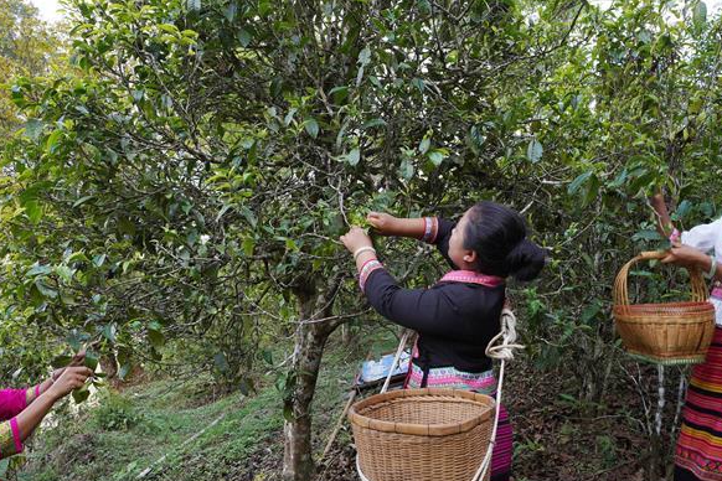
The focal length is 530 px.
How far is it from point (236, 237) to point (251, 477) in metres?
2.92

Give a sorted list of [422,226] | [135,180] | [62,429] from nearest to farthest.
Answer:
[422,226]
[135,180]
[62,429]

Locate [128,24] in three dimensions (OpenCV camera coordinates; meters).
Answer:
(-1.10, -1.02, 2.64)

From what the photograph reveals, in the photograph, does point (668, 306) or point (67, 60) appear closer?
point (668, 306)

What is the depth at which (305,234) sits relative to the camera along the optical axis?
224 centimetres

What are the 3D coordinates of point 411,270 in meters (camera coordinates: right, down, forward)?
(0.26, 0.16, 2.71)

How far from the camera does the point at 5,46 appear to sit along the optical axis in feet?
45.3

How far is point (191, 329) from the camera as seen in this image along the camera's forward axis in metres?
2.66

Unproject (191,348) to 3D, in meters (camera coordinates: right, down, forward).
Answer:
(-1.36, 0.89, 4.35)

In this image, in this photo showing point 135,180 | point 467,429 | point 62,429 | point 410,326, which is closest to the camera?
point 467,429

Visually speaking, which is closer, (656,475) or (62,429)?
(656,475)

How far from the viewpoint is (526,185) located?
2.92 m

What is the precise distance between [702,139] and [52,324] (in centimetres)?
353

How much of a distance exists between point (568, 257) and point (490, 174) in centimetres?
67

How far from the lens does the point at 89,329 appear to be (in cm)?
220

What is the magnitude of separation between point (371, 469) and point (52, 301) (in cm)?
147

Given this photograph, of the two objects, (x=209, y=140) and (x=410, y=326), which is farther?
(x=209, y=140)

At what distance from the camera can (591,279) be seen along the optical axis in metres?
3.00

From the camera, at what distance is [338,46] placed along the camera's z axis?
9.77 ft

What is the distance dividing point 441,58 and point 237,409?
572 centimetres

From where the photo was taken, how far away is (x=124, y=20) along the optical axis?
263cm

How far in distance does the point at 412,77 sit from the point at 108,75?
5.44ft

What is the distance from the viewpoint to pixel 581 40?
339cm
